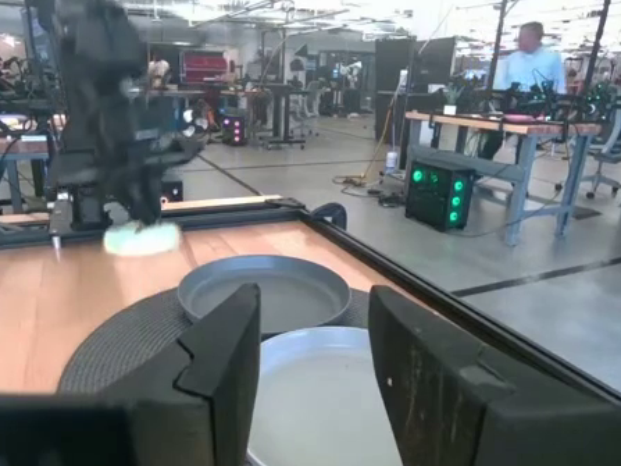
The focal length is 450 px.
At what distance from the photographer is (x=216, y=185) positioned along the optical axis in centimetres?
378.8

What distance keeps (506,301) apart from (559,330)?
31.4cm

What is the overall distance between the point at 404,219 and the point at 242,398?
384.6 cm

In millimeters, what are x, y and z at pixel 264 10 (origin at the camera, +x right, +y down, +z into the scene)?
(-485, -2310, 4660)

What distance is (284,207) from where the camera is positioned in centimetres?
85.1

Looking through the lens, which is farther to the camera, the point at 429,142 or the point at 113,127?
the point at 429,142

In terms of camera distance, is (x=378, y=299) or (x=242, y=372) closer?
(x=242, y=372)

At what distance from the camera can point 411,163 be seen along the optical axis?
368.2 cm

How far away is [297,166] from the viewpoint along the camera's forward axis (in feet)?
15.441

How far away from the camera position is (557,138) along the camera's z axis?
290.1 centimetres

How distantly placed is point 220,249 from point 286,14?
462.7 centimetres

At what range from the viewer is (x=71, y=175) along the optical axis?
439mm

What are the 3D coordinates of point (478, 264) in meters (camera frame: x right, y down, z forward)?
(1.068, 0.205, 2.989)

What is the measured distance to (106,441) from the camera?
0.110ft

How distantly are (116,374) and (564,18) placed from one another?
4.529m

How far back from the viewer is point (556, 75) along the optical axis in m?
3.356

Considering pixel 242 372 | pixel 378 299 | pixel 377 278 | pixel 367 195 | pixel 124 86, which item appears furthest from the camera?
pixel 367 195

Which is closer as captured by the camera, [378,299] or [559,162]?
[378,299]

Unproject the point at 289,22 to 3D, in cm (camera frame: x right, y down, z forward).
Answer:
(-22.8, -220.3, 473.4)

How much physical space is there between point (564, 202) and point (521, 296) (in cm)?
112.7

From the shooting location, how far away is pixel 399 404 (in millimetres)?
90

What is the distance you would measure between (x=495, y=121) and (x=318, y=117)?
258.2 cm

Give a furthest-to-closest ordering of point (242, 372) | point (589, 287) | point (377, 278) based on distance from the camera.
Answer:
point (589, 287) > point (377, 278) > point (242, 372)
